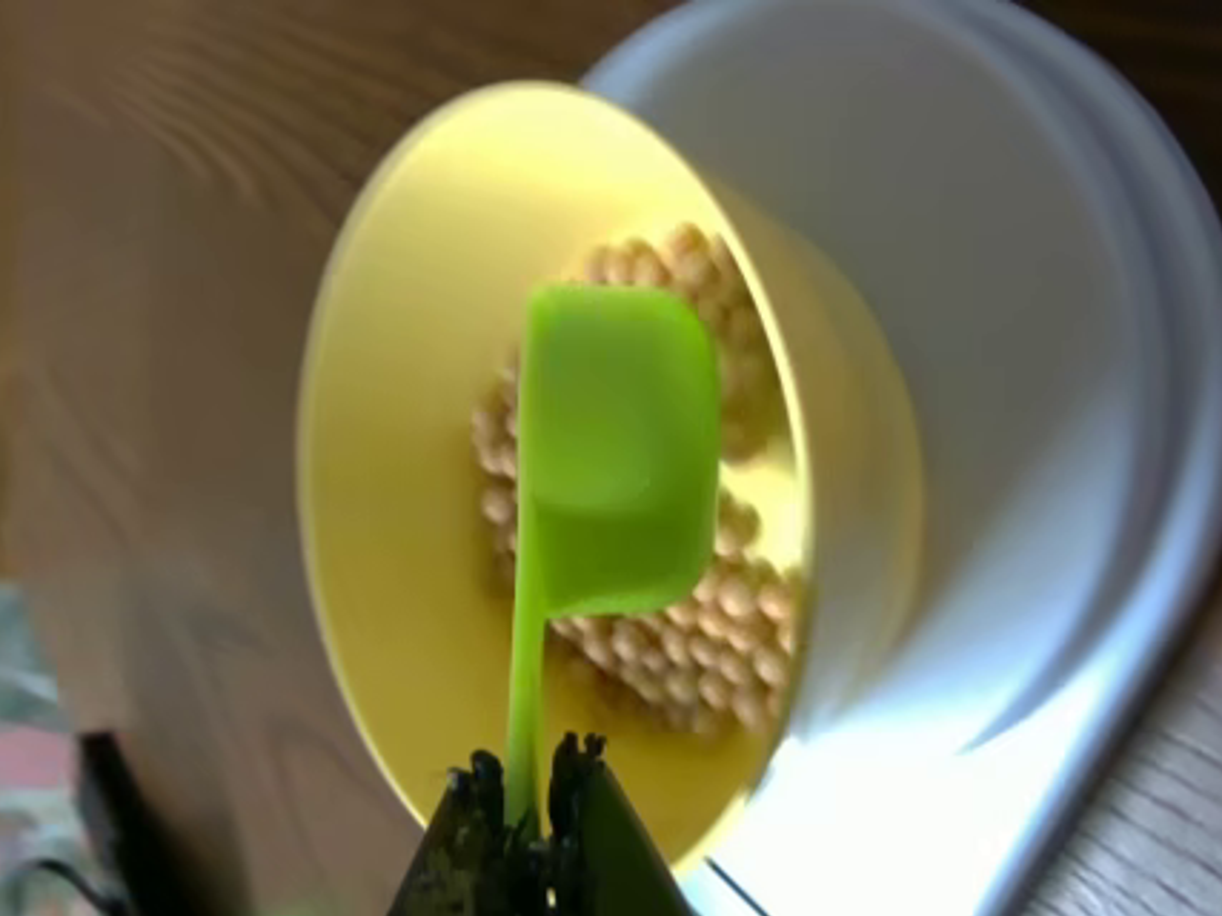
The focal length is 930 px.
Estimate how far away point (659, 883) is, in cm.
6.8
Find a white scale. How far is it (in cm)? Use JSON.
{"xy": [911, 124], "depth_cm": 13.0}
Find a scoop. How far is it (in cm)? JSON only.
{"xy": [619, 367], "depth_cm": 10.9}
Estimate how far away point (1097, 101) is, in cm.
12.2
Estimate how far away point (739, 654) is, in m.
0.151
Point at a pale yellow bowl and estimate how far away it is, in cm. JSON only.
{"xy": [530, 176], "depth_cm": 15.0}
